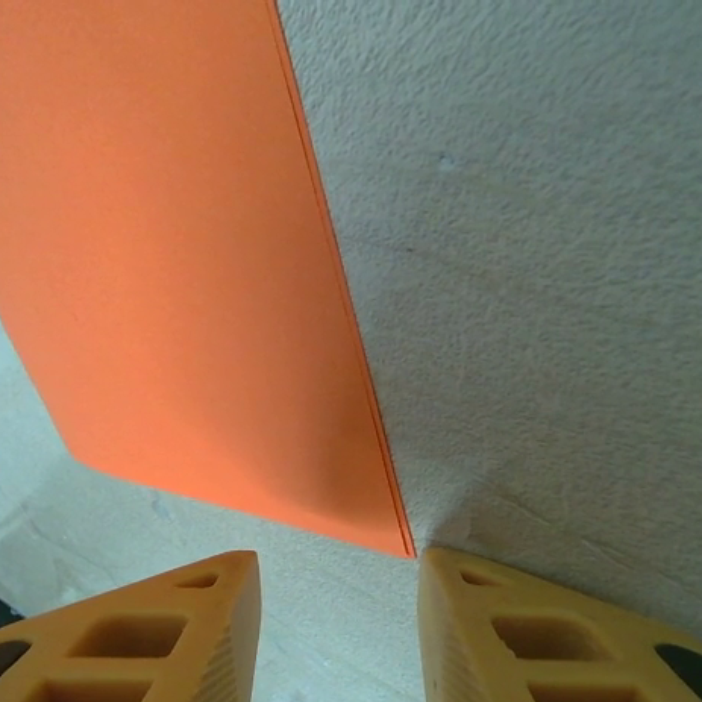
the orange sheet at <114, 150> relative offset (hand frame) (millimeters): 33 left; 61 up; 20 forward
